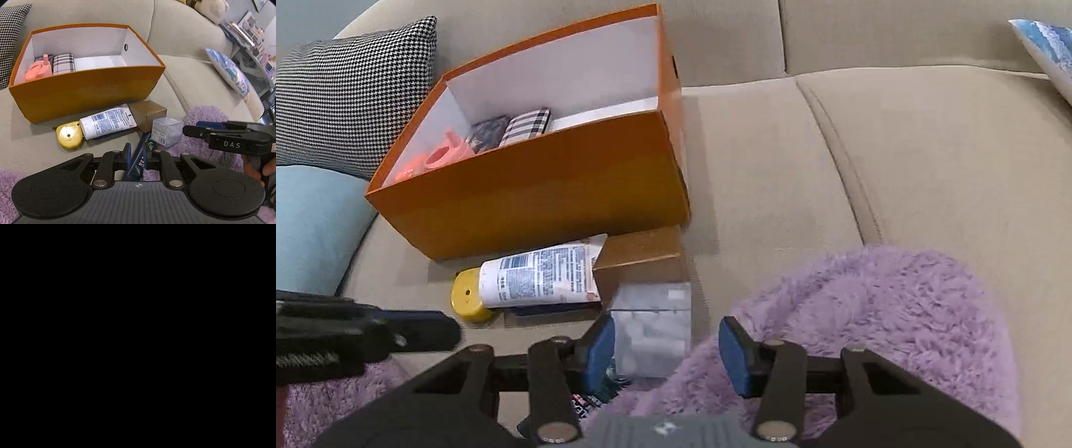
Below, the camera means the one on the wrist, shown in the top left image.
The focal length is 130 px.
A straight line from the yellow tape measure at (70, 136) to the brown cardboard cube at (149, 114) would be 16 centimeters long.
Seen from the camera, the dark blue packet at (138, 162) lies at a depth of 23 centimeters.
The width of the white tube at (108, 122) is 5 centimeters.
